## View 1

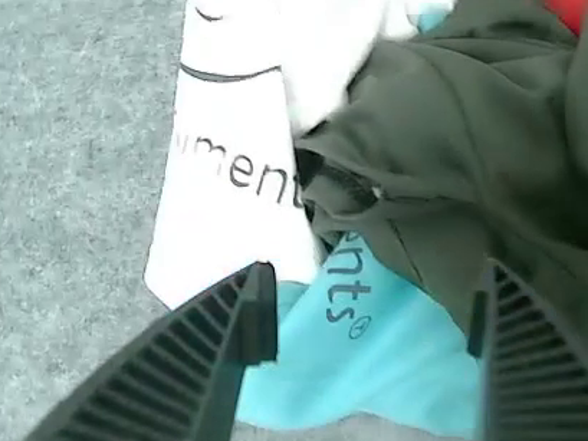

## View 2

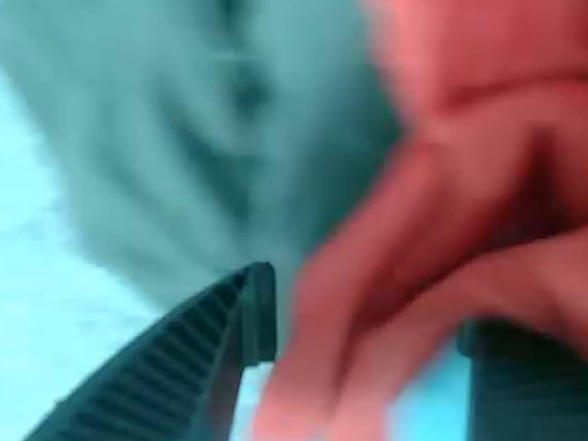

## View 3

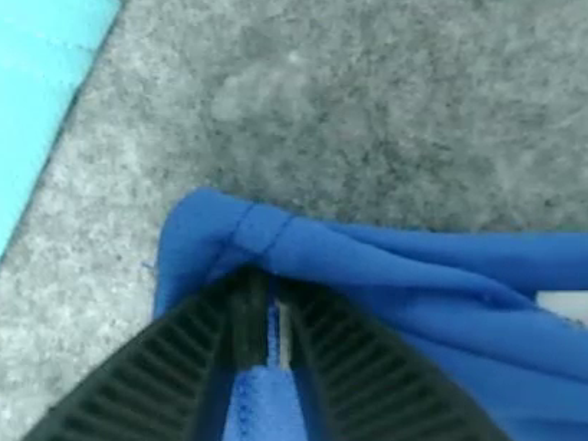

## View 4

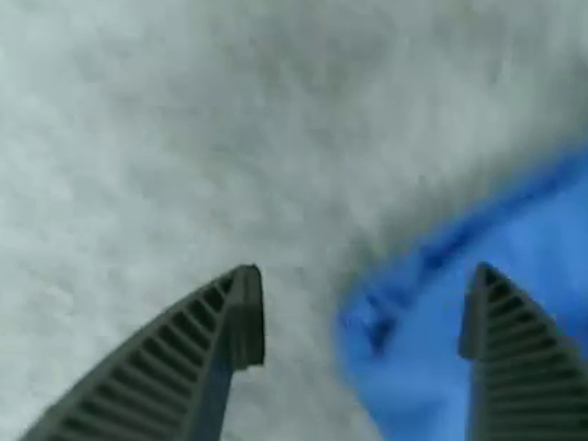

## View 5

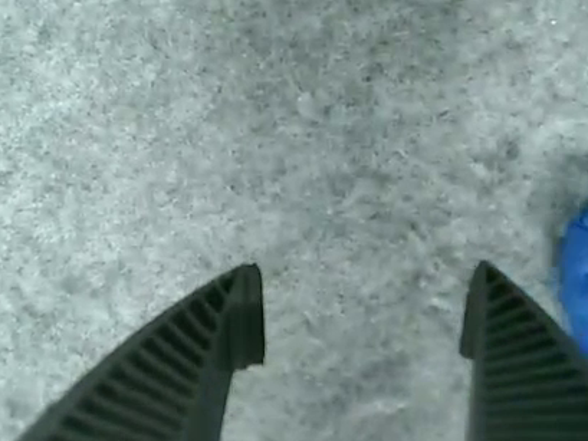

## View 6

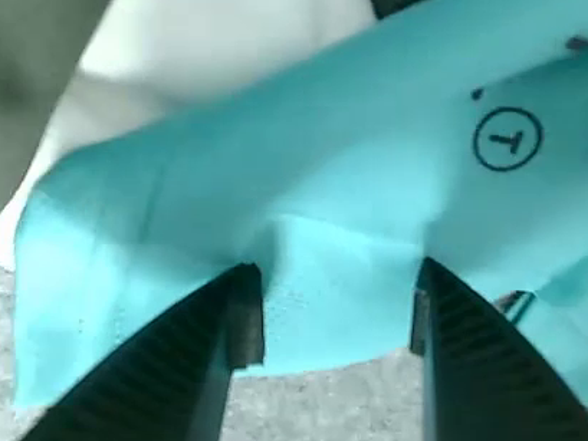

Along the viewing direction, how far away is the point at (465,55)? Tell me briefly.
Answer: Maybe 10.8 centimeters.
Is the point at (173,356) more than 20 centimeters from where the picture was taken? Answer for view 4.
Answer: No.
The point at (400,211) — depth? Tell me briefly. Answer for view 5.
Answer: About 18.3 centimeters from the camera.
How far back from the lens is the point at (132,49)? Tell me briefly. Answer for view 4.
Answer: Close to 23.3 centimeters.
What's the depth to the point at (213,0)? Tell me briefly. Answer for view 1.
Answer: Close to 26.2 centimeters.
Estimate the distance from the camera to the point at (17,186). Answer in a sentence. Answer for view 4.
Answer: Its depth is about 23.2 centimeters.
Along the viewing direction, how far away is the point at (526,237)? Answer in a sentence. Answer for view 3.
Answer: The depth is 11.7 centimeters.
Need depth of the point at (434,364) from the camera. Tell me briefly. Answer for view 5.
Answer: Maybe 19.4 centimeters.
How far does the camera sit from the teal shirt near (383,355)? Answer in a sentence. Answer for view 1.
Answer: It's 26.0 centimeters away.
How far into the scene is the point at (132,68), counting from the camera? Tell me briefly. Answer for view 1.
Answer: Estimated at 32.5 centimeters.
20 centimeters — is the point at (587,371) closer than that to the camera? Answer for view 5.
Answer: Yes.
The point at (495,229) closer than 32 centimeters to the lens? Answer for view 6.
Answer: Yes.
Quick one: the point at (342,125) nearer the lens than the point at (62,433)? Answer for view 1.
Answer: No.
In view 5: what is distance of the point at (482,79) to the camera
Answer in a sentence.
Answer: I'd say 17.3 centimeters.
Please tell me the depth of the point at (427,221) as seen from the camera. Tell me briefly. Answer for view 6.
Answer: Looks like 13.8 centimeters.
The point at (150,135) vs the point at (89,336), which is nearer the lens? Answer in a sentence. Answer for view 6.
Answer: I'd say the point at (150,135).
